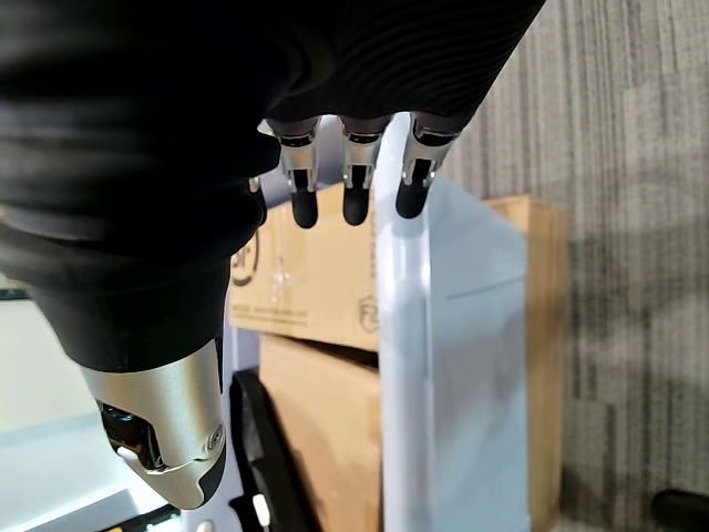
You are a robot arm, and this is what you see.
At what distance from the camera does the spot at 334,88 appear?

7.8 centimeters

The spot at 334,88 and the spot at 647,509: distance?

67.8 centimeters

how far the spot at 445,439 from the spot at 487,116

56.2 centimeters

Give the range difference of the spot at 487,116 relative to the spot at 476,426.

30.0 centimeters

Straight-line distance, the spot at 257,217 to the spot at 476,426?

31.2 centimeters

